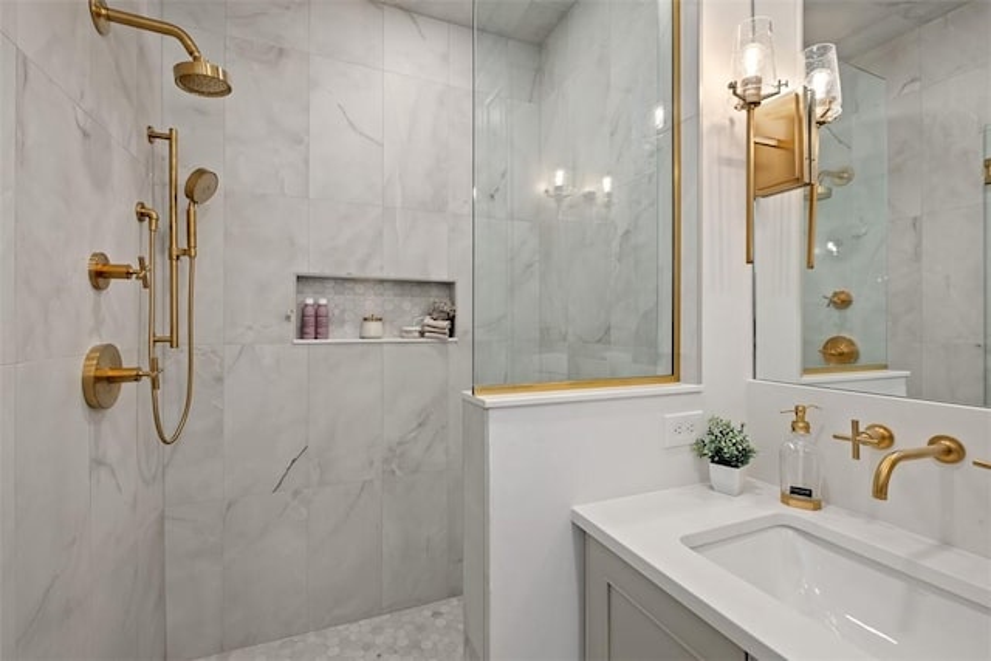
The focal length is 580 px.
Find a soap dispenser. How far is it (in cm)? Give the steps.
Pixel: (801, 465)
Opposite edges: (798, 404), (802, 508)
Apparent span = sqrt((802 - 798)**2 + (508 - 404)**2) = 104 px
True span ~ 20.7 cm
Depth = focal length * true span / apparent span = 580 * 20.7 / 104 = 115.4 cm
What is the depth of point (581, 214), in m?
1.317
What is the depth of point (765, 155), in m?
1.263
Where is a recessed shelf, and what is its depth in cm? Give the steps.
Pixel: (377, 341)
Opposite edges: (293, 341), (457, 341)
Apparent span = 457 - 293 = 164 px
True span ~ 55.1 cm
Depth = focal length * true span / apparent span = 580 * 55.1 / 164 = 194.9 cm
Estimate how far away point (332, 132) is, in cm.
185.3
